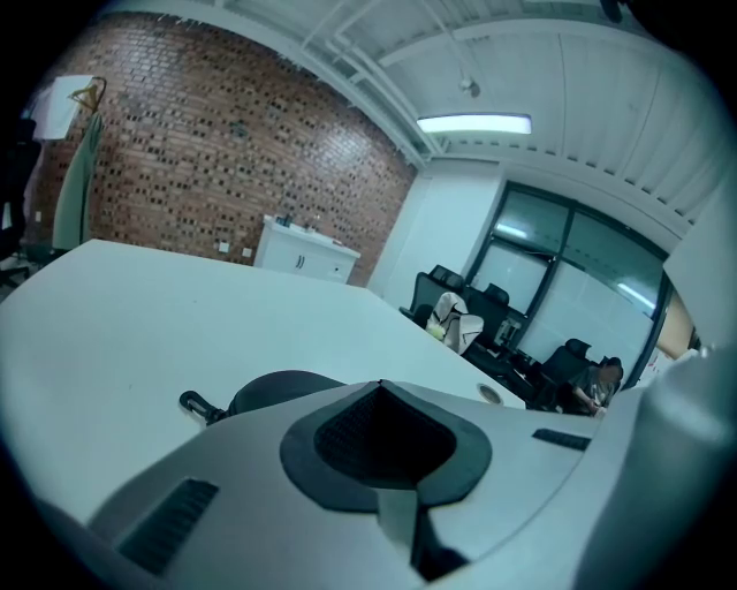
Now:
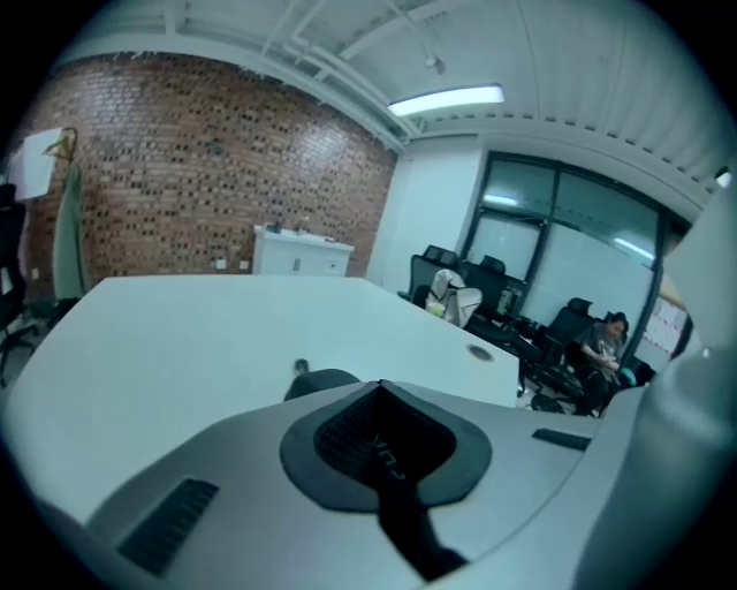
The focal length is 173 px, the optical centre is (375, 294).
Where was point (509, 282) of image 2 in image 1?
[510, 314]
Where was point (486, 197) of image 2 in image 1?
[498, 226]
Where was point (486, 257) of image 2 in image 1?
[491, 285]
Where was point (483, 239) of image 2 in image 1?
[490, 266]
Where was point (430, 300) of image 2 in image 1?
[431, 321]
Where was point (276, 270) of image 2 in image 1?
[279, 264]
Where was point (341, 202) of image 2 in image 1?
[355, 207]
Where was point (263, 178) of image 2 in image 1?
[281, 168]
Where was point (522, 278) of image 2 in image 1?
[523, 311]
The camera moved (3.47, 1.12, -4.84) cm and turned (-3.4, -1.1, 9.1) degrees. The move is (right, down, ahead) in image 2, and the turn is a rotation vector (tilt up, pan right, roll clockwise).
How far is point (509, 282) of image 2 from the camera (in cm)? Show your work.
In image 1: (510, 314)
Lens distortion: too large to triangulate
Estimated depth ≈ 178.0 cm
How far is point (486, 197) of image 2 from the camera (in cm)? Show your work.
In image 1: (498, 226)
Lens distortion: too large to triangulate
Estimated depth ≈ 191.6 cm
